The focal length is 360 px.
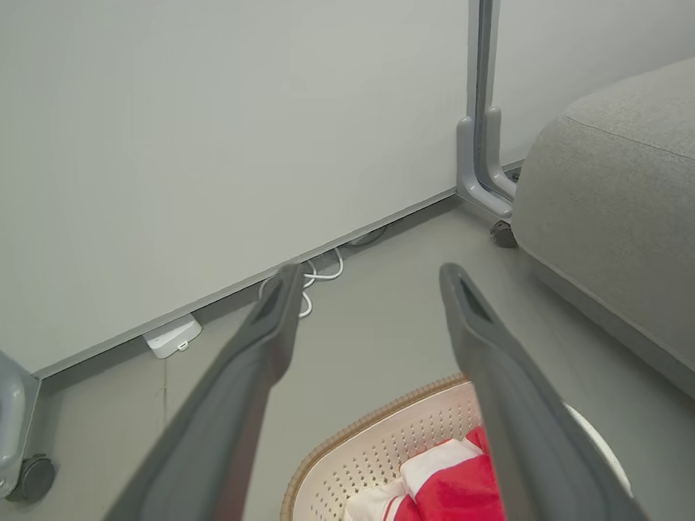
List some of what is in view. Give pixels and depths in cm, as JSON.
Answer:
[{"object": "basket", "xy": [382, 449], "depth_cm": 41.6}]

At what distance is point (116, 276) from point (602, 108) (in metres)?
0.780

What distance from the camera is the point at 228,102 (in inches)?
21.20

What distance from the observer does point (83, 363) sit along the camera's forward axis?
75.7cm

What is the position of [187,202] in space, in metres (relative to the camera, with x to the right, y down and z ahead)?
(-0.258, -0.096, 0.598)

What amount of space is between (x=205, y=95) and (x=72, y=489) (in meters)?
0.630

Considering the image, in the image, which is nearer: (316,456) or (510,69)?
(316,456)

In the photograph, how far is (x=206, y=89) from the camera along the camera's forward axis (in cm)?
51.9

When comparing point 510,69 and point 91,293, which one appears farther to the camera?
point 510,69

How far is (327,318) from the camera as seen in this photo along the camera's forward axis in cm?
71.0

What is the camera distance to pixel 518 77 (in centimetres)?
72.5

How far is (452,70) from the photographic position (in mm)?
655

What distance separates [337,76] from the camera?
57.9cm

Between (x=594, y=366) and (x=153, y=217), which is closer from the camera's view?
(x=594, y=366)

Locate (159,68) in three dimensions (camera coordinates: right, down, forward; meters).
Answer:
(-0.252, -0.260, 0.484)

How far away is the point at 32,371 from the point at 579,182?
930 mm

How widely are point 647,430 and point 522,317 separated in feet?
0.783

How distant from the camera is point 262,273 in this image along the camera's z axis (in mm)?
733
